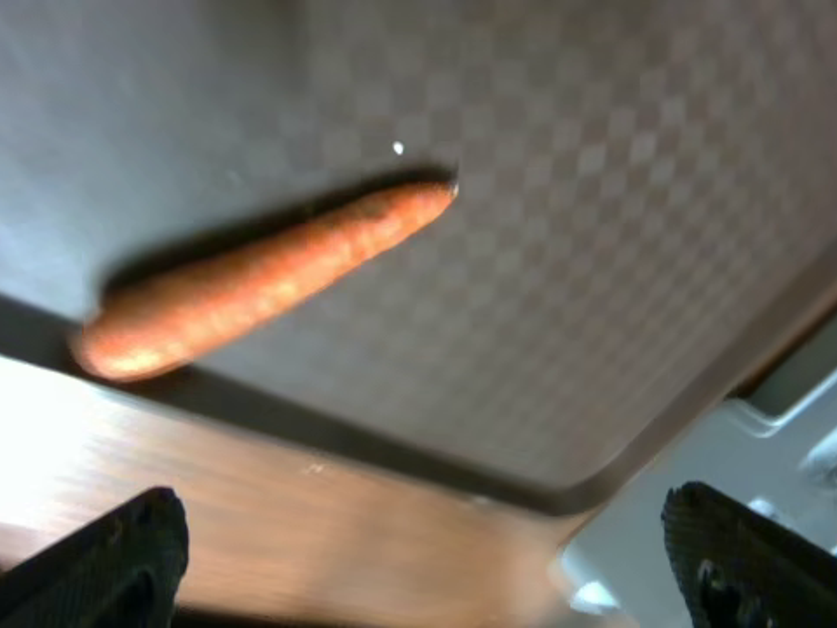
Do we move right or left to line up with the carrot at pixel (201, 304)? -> Left
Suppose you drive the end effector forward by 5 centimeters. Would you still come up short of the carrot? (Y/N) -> Y
